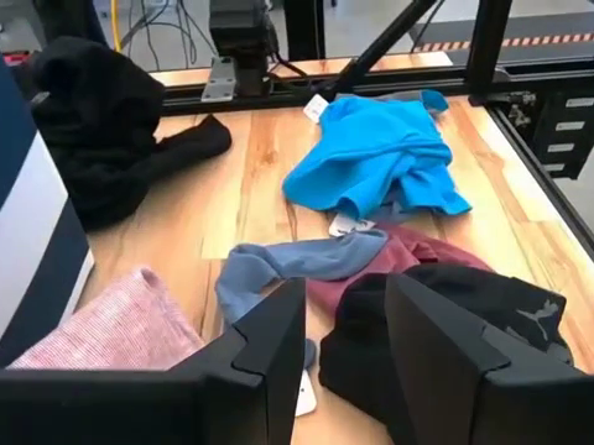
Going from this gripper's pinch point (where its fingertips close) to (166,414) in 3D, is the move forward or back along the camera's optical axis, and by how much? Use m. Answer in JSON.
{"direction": "back", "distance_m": 0.074}

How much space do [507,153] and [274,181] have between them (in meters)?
0.312

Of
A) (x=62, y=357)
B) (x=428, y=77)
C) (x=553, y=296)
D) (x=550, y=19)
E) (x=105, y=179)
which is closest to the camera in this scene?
(x=62, y=357)

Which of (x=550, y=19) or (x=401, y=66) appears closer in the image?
(x=401, y=66)

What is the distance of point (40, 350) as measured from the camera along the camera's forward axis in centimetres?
19.5

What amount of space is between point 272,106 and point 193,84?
160mm

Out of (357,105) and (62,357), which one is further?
(357,105)

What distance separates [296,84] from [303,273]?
405 millimetres

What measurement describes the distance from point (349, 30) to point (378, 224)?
296.9 cm

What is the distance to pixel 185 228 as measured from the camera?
0.468 meters

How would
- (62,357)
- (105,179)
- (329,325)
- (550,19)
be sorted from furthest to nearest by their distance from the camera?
(550,19), (105,179), (329,325), (62,357)

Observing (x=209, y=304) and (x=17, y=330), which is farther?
(x=209, y=304)

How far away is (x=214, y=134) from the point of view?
56.9cm

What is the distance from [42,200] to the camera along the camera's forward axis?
328 mm

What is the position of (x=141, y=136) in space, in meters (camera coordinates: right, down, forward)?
(-0.198, -0.110, 0.519)

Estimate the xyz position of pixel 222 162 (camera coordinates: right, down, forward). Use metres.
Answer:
(-0.103, -0.083, 0.559)

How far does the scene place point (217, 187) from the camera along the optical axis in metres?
0.520

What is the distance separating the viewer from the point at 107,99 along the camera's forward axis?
1.567 ft

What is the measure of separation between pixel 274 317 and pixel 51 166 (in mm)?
345

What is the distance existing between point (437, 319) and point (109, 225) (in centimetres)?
47.4

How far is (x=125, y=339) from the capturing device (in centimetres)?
19.9

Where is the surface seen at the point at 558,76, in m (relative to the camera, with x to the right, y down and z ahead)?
(0.421, -0.236, 0.625)

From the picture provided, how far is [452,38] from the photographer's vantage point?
2725 mm

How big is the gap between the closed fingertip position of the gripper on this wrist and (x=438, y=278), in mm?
183

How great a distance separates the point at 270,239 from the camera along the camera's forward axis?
0.445 metres

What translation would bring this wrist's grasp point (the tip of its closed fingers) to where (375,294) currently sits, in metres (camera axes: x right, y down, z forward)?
(0.038, 0.028, 0.156)

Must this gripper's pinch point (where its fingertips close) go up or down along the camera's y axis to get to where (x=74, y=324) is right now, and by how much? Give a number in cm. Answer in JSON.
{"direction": "down", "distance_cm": 3.0}
